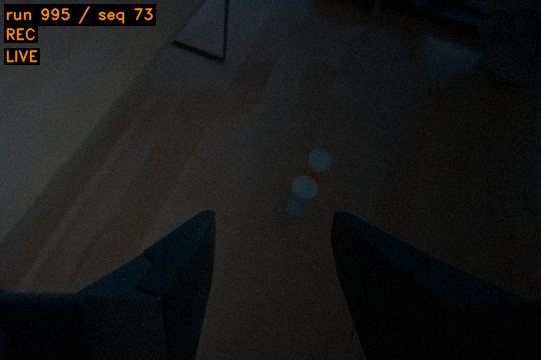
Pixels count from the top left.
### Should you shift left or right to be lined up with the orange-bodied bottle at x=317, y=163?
right

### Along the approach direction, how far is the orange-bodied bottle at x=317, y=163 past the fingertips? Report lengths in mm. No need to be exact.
267 millimeters more.

